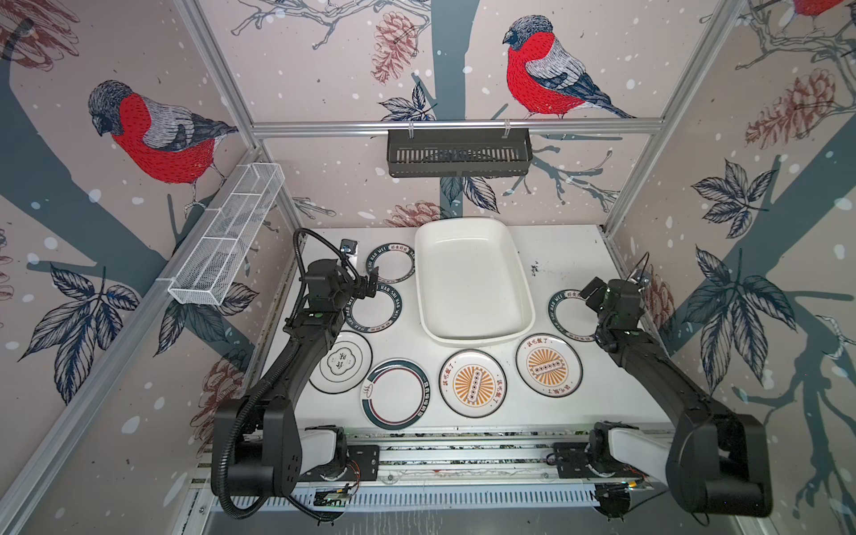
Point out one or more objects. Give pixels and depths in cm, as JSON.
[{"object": "horizontal aluminium frame bar", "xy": [502, 128], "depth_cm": 92.2}, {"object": "white plastic bin", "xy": [474, 288], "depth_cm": 105.3}, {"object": "black wire shelf basket", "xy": [429, 153], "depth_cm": 95.7}]
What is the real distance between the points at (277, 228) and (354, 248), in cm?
56.7
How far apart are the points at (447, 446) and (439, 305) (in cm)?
38.2
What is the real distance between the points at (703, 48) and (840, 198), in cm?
48.5
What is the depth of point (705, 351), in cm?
81.9
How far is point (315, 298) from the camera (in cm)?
65.0
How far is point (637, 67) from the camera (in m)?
0.841
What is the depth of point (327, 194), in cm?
115.6
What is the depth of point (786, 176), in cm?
60.3
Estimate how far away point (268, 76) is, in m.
0.854
